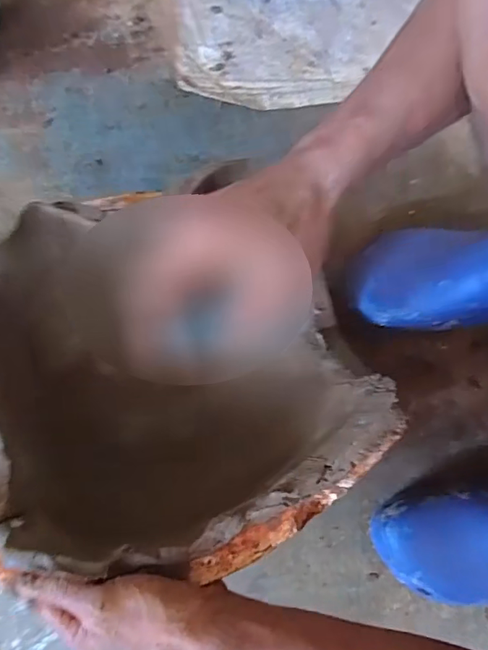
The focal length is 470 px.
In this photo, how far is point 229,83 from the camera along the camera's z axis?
0.613m

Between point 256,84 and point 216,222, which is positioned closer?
point 216,222

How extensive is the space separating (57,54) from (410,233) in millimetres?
476

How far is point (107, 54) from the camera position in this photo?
24.43 inches

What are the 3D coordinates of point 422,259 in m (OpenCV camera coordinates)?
(0.171, -0.059, 0.491)

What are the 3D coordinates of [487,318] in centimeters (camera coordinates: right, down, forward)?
(23.7, -0.2, 49.2)

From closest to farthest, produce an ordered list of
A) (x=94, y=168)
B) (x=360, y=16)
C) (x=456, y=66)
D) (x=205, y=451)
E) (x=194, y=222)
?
(x=194, y=222) < (x=456, y=66) < (x=205, y=451) < (x=94, y=168) < (x=360, y=16)

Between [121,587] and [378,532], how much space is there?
260mm

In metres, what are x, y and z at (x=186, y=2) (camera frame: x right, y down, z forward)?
(-0.076, -0.393, 0.646)

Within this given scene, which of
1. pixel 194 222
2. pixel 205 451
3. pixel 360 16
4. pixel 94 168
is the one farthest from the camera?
pixel 360 16

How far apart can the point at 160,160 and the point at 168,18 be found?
197mm

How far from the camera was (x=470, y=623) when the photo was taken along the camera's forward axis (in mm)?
442

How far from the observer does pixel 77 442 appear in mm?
364

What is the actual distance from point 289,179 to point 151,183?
31.8 centimetres

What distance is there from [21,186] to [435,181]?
0.475m

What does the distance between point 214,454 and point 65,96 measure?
0.471 meters

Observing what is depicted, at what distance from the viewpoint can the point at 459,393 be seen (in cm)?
51.0

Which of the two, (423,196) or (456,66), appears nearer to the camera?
(456,66)

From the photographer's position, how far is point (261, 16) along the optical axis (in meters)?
0.645

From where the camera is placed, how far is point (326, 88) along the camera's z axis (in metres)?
0.618

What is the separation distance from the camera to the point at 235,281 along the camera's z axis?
27.6 cm

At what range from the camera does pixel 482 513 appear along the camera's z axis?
1.367 feet

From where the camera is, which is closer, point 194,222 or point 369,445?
point 194,222
